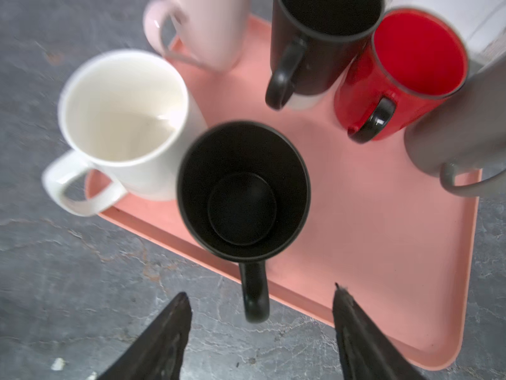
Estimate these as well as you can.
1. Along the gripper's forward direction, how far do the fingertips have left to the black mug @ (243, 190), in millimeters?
It's 130 millimeters.
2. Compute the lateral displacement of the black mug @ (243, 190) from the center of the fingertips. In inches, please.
About 0.6 inches to the left.
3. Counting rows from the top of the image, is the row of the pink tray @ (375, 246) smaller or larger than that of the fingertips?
The row number is smaller for the pink tray @ (375, 246).
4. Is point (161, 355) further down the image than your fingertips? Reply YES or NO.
YES.
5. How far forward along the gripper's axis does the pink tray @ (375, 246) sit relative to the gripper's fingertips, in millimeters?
Roughly 109 millimeters.
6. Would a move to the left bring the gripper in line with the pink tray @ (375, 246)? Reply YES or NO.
NO
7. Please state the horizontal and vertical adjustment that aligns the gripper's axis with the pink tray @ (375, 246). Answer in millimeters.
Move 123 millimeters to the right and 68 millimeters down.
